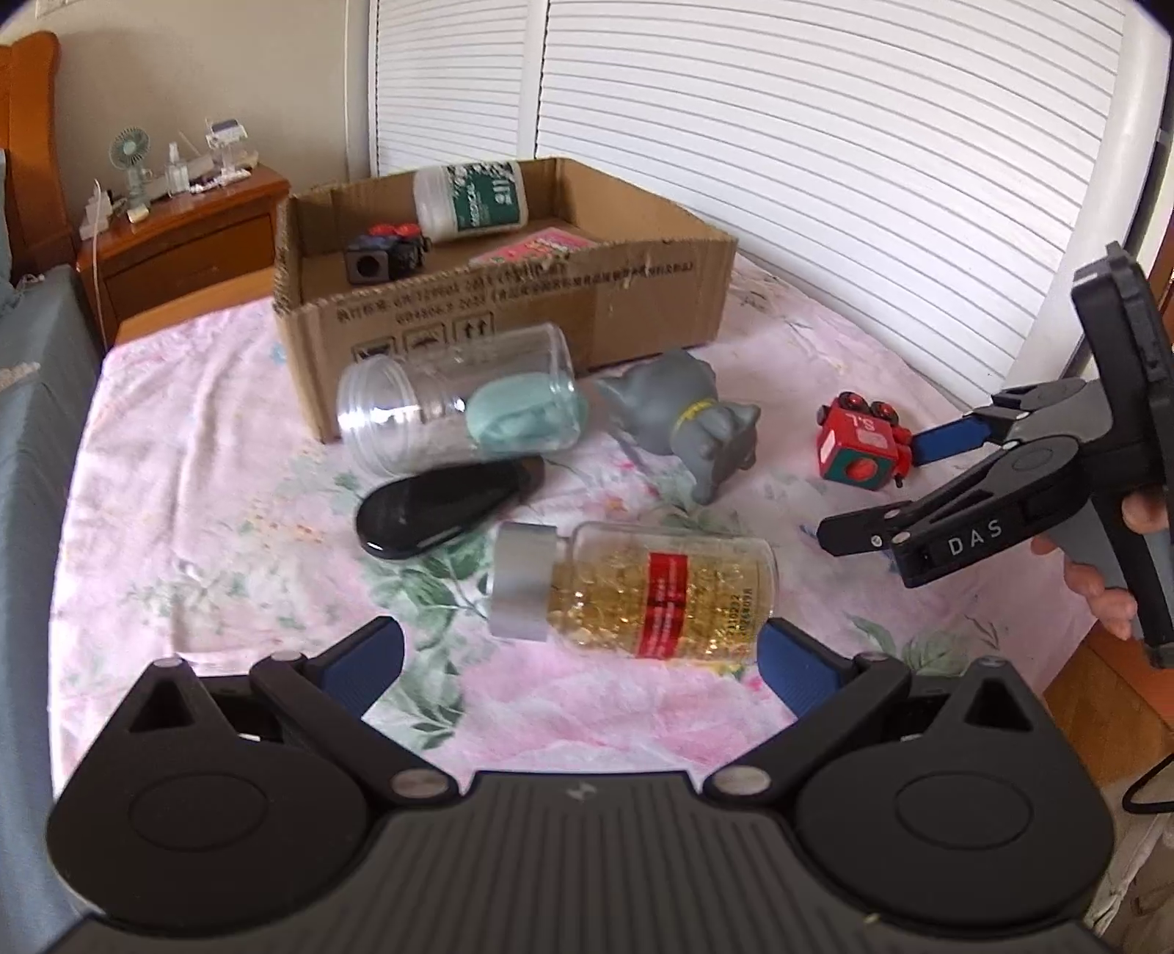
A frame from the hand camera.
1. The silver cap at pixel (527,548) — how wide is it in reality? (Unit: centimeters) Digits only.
1.8
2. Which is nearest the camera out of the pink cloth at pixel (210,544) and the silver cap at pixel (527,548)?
silver cap
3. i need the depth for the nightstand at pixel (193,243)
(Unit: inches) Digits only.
30.9
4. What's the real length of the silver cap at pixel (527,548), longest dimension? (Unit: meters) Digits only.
0.038
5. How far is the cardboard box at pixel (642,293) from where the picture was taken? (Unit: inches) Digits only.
11.1
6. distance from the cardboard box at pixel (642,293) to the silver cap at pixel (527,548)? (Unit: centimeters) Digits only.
17.6
